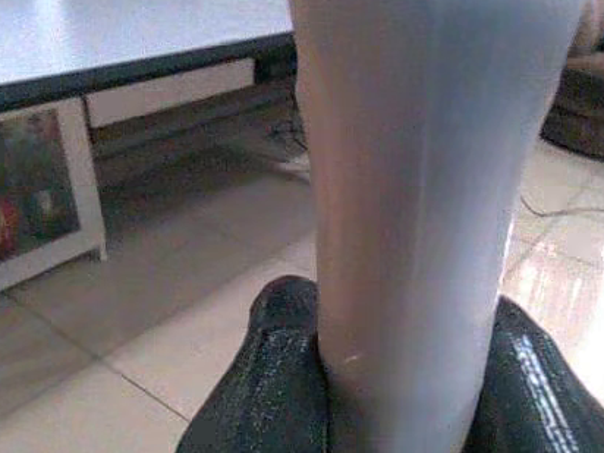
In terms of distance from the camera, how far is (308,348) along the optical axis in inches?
2.81

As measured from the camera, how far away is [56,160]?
1.27 metres

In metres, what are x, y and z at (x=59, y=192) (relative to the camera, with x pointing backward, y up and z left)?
(-1.299, 0.069, 0.508)

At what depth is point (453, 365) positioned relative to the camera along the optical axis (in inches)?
2.45

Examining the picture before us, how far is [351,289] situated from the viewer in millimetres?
60

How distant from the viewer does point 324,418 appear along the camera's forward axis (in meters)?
0.07

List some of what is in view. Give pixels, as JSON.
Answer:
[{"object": "pale grey broom handle", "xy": [428, 198]}]

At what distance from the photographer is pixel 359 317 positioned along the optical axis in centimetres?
6.1

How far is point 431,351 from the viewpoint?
61 millimetres

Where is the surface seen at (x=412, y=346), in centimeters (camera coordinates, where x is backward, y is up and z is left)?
(-6.0, -1.2, -1.1)

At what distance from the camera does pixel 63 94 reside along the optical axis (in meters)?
0.58

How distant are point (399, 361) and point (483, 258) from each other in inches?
0.54
